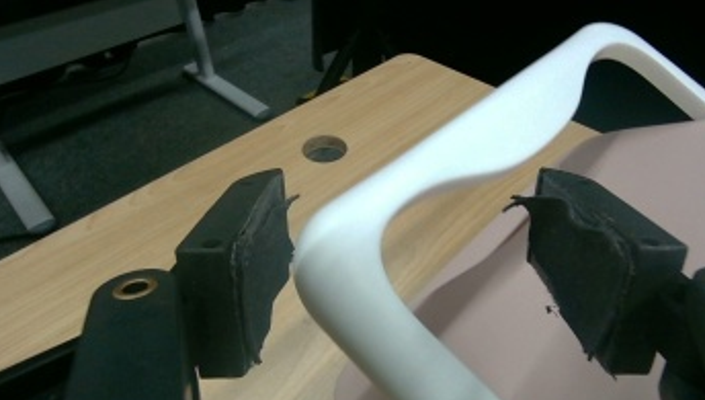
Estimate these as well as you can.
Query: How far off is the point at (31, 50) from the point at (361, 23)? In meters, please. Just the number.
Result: 1.01
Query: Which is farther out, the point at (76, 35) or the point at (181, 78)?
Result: point at (181, 78)
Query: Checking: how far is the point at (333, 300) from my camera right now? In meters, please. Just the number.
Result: 0.09
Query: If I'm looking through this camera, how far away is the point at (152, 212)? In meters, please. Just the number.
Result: 0.43
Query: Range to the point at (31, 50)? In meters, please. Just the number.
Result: 1.42
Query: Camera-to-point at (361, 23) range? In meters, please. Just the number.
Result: 1.43
